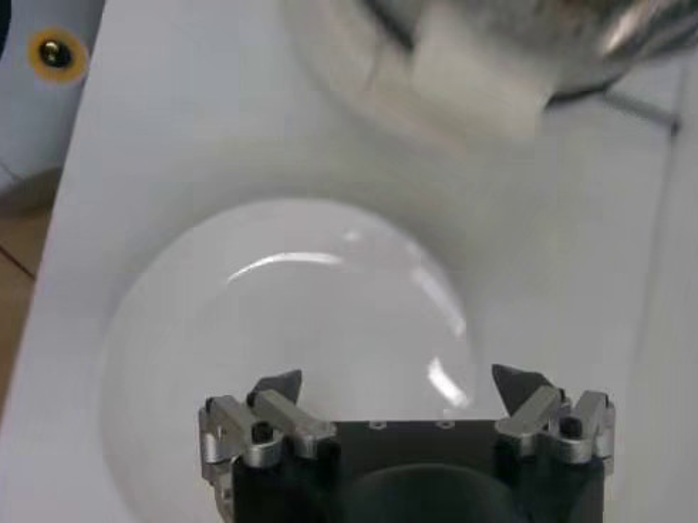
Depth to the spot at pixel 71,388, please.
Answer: 370 mm, roughly.
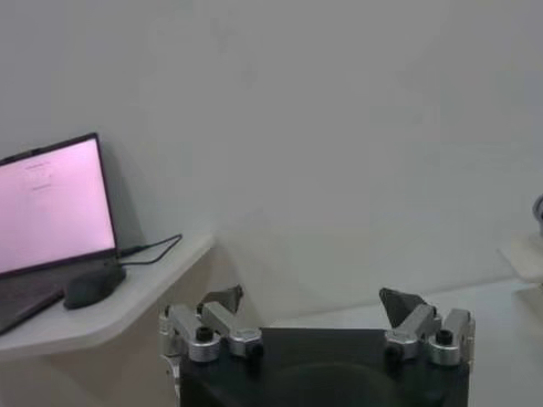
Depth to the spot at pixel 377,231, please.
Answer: 664 mm, roughly.
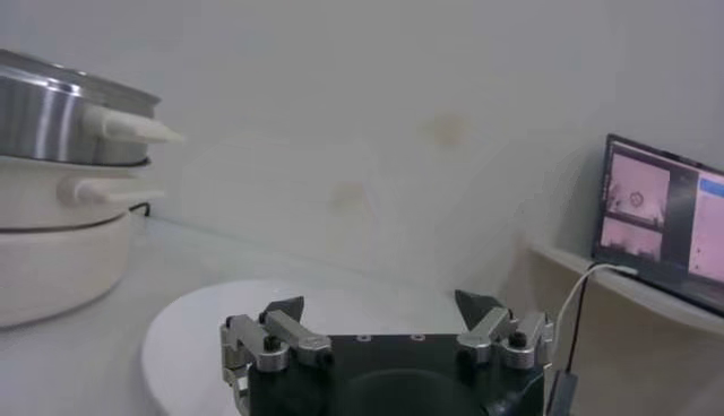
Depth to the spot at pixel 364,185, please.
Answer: 724 mm, roughly.
